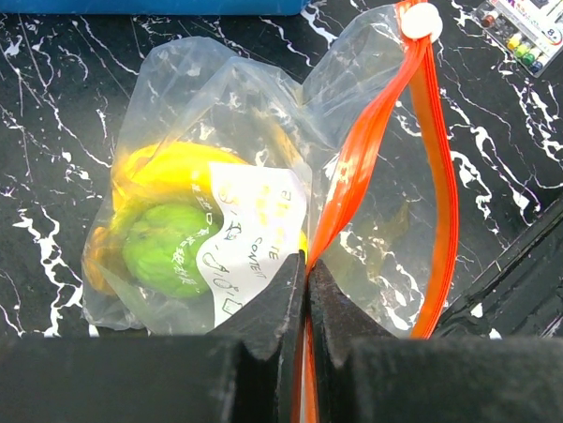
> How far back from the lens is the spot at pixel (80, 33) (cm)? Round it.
It's 38cm away.
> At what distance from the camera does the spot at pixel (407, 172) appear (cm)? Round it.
Looks like 38cm.
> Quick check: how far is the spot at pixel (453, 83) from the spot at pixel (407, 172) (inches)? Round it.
roughly 5in
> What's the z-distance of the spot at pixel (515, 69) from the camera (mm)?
I'd estimate 423mm.
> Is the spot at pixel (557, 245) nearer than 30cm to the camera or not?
no
